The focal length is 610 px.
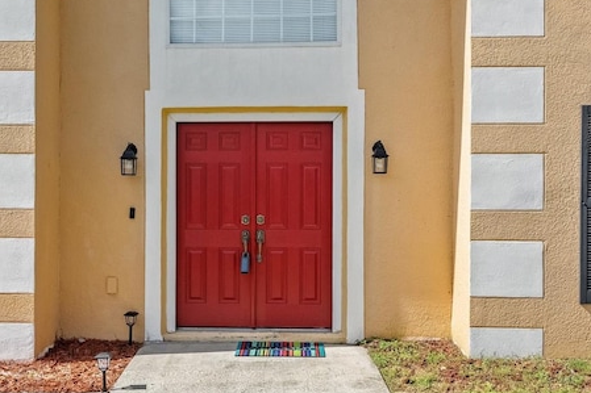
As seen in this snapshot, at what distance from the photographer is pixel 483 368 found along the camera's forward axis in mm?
5420

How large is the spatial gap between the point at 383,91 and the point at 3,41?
371 centimetres

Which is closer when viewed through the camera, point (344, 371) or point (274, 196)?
point (344, 371)

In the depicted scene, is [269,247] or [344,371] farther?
[269,247]

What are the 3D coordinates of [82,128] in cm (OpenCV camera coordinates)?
(-221, -71, 618)

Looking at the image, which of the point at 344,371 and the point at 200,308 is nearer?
the point at 344,371

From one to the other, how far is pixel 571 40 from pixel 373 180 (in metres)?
2.18

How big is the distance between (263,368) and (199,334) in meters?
1.08

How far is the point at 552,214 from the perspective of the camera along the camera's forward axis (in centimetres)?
569

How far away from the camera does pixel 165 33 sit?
6.22 metres

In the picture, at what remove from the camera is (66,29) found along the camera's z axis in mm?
6196

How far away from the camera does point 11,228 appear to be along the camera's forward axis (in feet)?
18.1

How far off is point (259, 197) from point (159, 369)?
6.58ft

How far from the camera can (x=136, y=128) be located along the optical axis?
619 cm

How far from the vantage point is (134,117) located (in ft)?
20.3

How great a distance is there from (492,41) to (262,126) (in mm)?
2332

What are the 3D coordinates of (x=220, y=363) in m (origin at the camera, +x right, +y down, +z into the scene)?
(-0.69, 1.53, 5.56)

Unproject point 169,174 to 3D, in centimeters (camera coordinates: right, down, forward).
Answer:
(-132, -23, 627)

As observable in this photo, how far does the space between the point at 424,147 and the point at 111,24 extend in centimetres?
345

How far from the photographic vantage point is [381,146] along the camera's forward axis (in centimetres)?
614

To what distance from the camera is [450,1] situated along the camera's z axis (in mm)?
6273
